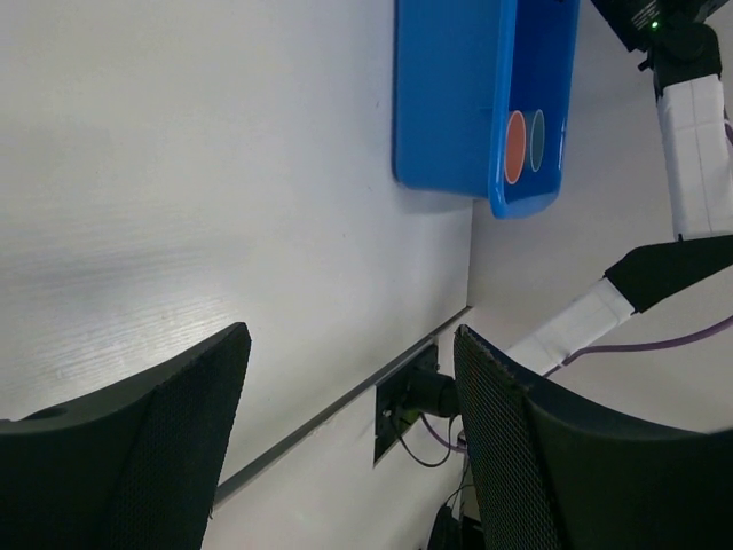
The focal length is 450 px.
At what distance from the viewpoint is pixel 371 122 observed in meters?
0.512

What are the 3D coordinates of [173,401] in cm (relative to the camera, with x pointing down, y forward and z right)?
(2.5, 9.0, -3.9)

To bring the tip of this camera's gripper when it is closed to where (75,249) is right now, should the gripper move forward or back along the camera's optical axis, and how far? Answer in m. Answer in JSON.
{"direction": "forward", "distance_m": 0.112}

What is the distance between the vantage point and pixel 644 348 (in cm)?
76.2

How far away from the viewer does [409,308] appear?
667 mm

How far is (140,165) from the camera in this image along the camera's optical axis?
288 millimetres

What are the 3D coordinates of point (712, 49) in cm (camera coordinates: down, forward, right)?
(-24.6, 47.7, 37.1)

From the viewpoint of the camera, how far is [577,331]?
1.775 ft

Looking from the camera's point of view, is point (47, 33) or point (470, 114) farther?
point (470, 114)

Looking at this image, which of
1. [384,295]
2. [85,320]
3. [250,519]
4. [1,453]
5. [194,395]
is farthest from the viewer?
[384,295]

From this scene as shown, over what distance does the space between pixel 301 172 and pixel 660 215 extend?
1.985 ft

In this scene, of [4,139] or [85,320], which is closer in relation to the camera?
[4,139]

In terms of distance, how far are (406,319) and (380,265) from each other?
0.396 ft

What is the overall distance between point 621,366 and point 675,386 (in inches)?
3.34

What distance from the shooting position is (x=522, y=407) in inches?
3.26

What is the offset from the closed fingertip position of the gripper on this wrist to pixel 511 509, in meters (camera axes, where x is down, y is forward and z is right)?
(0.027, -0.064, 0.034)

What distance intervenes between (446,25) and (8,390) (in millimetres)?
497

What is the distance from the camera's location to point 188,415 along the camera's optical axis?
0.097 meters

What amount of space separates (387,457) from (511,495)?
0.619 metres

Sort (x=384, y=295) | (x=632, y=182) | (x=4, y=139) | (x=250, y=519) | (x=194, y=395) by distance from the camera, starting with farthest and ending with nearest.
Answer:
(x=632, y=182) > (x=384, y=295) > (x=250, y=519) > (x=4, y=139) > (x=194, y=395)

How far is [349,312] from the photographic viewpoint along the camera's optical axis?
527 mm

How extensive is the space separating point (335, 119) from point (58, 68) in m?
0.257

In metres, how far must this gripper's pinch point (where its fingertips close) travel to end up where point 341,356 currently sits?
0.384

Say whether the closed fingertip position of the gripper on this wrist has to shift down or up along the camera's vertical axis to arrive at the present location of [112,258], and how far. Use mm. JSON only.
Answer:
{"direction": "up", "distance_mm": 30}

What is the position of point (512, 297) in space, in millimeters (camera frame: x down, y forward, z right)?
(35, 868, 282)

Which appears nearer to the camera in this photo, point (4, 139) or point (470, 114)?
point (4, 139)

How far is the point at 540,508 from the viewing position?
0.239 ft
